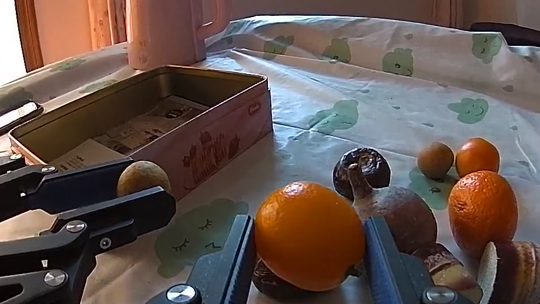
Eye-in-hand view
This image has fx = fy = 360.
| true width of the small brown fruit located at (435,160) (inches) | 1.0 |
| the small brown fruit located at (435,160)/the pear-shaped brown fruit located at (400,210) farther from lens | small brown fruit |
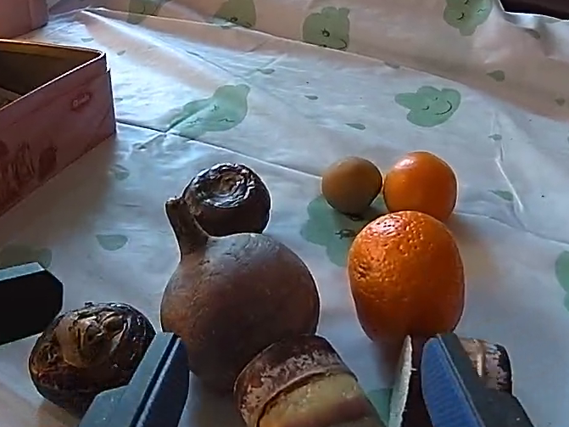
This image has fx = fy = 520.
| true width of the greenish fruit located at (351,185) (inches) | 1.0 |
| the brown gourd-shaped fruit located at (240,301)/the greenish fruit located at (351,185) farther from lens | greenish fruit |
